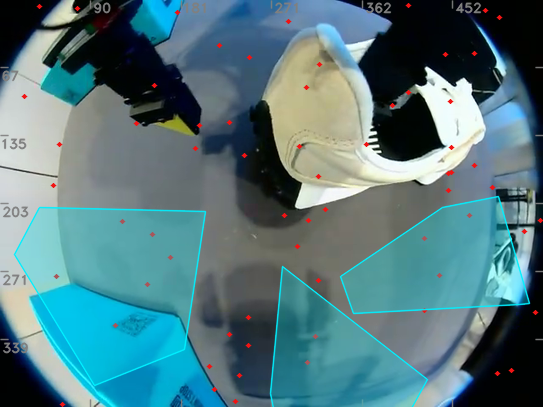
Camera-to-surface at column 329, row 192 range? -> Close to 0.123 meters.
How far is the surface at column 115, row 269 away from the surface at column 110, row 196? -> My estimate is 0.099 meters.
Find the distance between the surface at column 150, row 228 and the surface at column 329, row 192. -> They're about 0.175 meters apart.
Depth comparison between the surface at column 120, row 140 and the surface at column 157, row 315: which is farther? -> The farther one is the surface at column 120, row 140.
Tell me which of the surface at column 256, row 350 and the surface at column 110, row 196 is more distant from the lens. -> Farther: the surface at column 110, row 196
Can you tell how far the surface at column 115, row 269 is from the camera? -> Around 0.167 meters.
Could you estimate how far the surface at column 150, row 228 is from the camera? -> I'd say 0.163 meters.
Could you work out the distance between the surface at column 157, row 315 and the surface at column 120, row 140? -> I get 0.221 meters.
